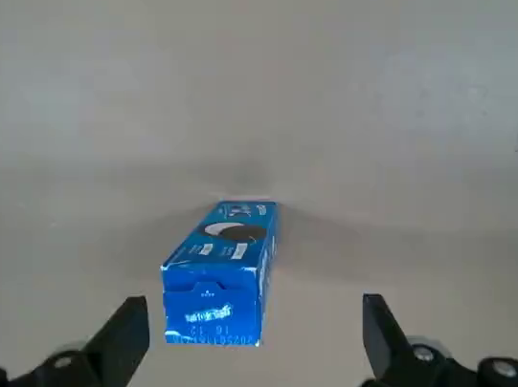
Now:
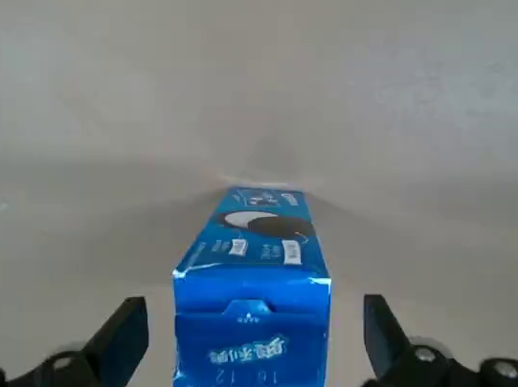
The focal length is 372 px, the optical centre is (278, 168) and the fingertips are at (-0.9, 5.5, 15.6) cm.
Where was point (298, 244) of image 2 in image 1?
[247, 245]
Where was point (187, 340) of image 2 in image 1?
[171, 308]
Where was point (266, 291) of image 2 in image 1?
[218, 276]
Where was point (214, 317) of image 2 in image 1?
[187, 293]
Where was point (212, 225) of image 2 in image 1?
[194, 233]
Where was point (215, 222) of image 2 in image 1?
[198, 231]
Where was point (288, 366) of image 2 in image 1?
[234, 322]
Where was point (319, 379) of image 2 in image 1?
[255, 331]
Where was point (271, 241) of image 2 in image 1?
[230, 244]
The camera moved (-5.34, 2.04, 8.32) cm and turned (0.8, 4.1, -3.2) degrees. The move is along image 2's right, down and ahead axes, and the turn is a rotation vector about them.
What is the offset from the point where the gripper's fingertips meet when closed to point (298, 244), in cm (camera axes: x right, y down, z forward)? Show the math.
In image 1: (247, 245)
Lens distortion: small
With the camera's turn undone = (247, 245) rotated by (-0.8, -4.1, 3.2) degrees = (215, 249)
Parallax in x = 215 - 298 = -83 px
Pixels from centre = 215 - 278 = -63 px
Depth = (focal length * move right - pixels from centre * move ahead) / parallax = (372 * (-5.34) - (-63) * 8.32) / (-83) = (-1986.48 - (-524.16)) / (-83) = -1462.32 / (-83) = 17.6 cm
Right of the camera = (x - centre x) * depth / focal length = (298 - 278) * 17.6 / 372 = 0.9 cm
Down from the camera = (y - centre y) * depth / focal length = (244 - 168) * 17.6 / 372 = 3.6 cm
Offset = (right, down, depth) - fingertips = (0.9, 3.6, 17.6) - (-0.9, 5.5, 15.6) = (1.8, -1.9, 2.0) cm
Would closing now pinch that exact spot? no
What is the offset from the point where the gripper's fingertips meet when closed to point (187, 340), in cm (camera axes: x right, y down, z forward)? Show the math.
In image 1: (171, 308)
Lens distortion: small
With the camera's turn undone = (171, 308) rotated by (-0.8, -4.1, 3.2) degrees = (133, 310)
Parallax in x = 133 - 187 = -54 px
Pixels from centre = 133 - 278 = -145 px
Depth = (focal length * move right - pixels from centre * move ahead) / parallax = (372 * (-5.34) - (-145) * 8.32) / (-54) = (-1986.48 - (-1206.4)) / (-54) = -780.08 / (-54) = 14.4 cm
Right of the camera = (x - centre x) * depth / focal length = (187 - 278) * 14.4 / 372 = -3.5 cm
Down from the camera = (y - centre y) * depth / focal length = (340 - 168) * 14.4 / 372 = 6.7 cm
Offset = (right, down, depth) - fingertips = (-3.5, 6.7, 14.4) - (-0.9, 5.5, 15.6) = (-2.6, 1.2, -1.2) cm
Would closing now pinch that exact spot? maybe
